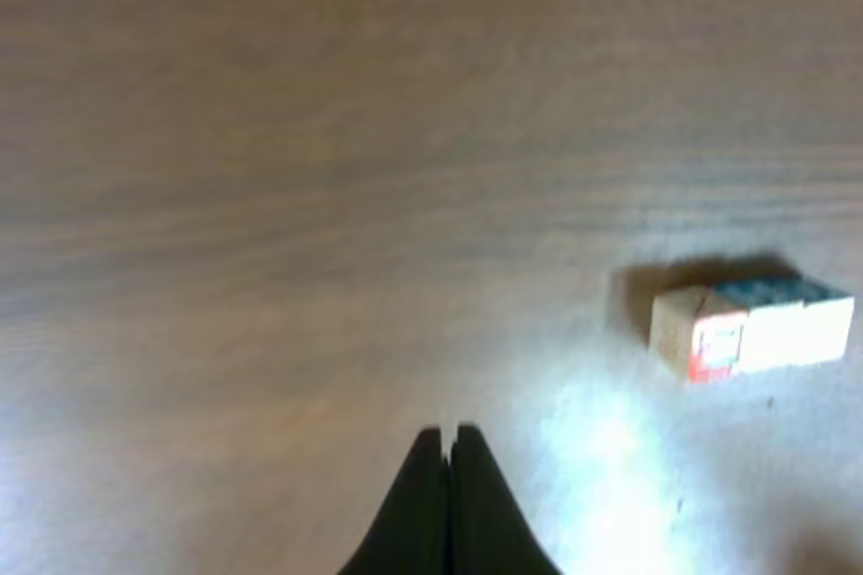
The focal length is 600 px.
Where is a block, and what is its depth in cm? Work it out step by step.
Location: (733, 327)
Edges: (651, 340), (850, 315)
Size in the image = √((850 − 651)² + (340 − 315)²) = 201 px
True size ≈ 9.7 cm
Depth = focal length × true size ÷ size in the image = 600 × 9.7 ÷ 201 = 29.0 cm
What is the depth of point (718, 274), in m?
0.30
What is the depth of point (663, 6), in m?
0.25
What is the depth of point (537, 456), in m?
0.30
